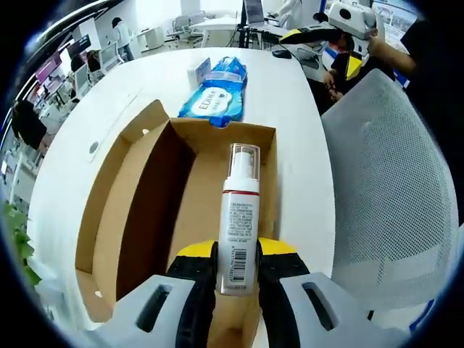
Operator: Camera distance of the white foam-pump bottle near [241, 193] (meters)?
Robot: 0.109m
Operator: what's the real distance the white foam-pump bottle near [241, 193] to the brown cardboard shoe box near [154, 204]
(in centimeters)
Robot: 13.8cm
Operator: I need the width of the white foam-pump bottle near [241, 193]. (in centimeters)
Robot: 2.7cm
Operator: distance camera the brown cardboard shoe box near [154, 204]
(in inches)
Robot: 7.1in
